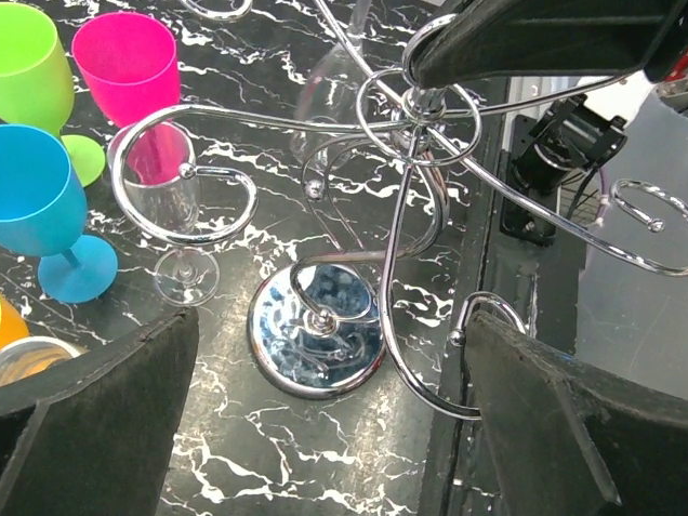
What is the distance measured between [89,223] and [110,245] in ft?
0.114

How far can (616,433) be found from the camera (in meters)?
0.070

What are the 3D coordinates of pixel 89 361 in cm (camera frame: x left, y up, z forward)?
(5.3, -2.2, 9.6)

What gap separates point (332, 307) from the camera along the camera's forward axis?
48.9cm

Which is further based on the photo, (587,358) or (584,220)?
(584,220)

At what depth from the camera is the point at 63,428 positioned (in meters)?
0.075

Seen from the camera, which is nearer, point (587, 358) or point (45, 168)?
point (45, 168)

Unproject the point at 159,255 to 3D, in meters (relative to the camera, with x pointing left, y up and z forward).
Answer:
(0.195, 0.002, 0.491)

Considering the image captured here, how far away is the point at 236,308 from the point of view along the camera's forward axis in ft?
1.583

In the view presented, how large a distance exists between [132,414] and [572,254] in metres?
0.592

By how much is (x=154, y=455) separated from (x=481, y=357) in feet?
0.293

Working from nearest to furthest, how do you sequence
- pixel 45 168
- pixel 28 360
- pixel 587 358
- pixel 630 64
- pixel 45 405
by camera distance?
pixel 45 405 < pixel 630 64 < pixel 28 360 < pixel 45 168 < pixel 587 358

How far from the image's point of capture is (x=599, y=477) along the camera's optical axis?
7.4cm

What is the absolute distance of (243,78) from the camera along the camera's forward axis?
61.6 centimetres

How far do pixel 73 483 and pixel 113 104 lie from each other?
39.3 cm

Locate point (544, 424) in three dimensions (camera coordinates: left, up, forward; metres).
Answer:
(-0.040, -0.033, 0.093)

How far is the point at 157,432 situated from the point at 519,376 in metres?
0.088

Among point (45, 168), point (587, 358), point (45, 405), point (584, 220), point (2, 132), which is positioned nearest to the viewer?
point (45, 405)

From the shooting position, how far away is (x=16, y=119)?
403mm

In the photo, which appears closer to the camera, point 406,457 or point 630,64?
point 630,64

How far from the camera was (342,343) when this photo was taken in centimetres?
47.0

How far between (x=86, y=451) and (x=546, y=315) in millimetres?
543

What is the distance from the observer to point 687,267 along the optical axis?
2.000 ft
